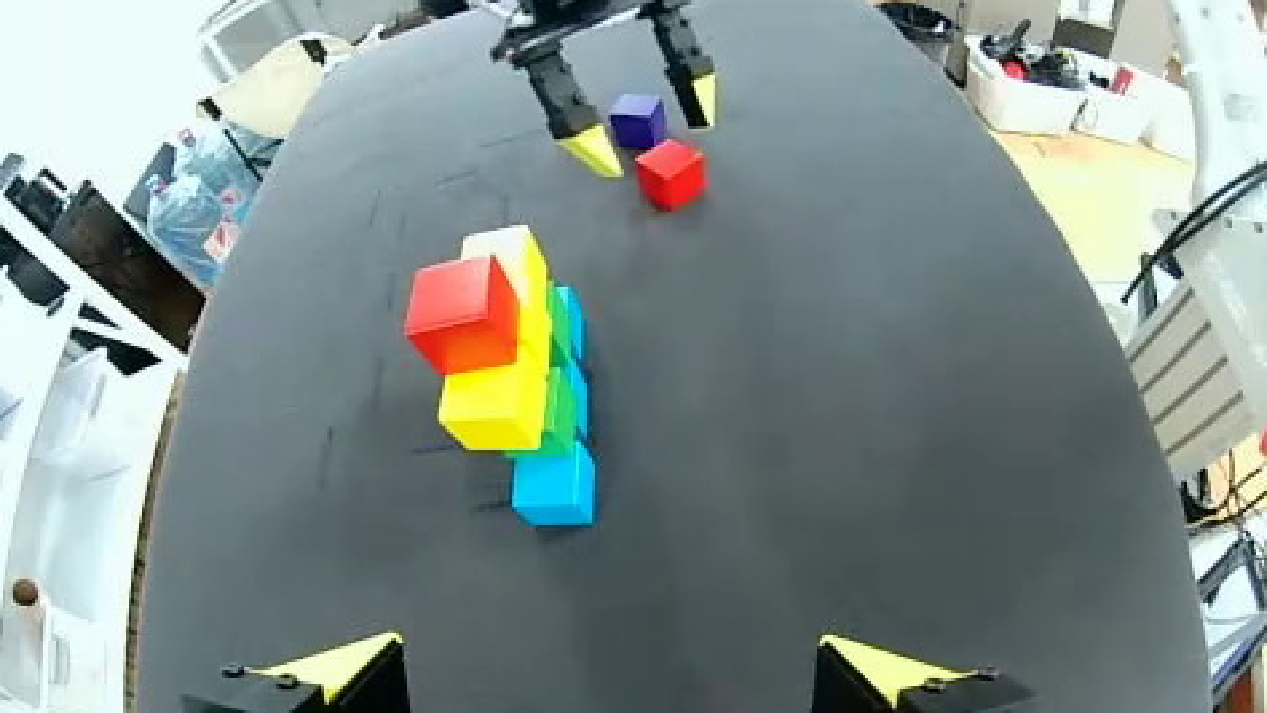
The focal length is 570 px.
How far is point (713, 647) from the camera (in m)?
0.229
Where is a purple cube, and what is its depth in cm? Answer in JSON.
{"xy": [638, 116], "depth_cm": 34.2}
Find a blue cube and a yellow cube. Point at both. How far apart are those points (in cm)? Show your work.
Blue cube: pixel (555, 486), depth: about 24.0 cm
Yellow cube: pixel (488, 406), depth: about 19.5 cm
Gap in the image plane: about 3.7 cm
Depth gap = 24.0 - 19.5 = 4.5 cm
Total distance = sqrt(gap in the image plane^2 + depth gap^2) = sqrt(3.7^2 + 4.5^2) = 5.8 cm
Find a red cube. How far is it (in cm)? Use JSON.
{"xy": [464, 306], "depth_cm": 17.9}
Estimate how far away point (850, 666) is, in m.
0.089
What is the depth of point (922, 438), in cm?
24.6
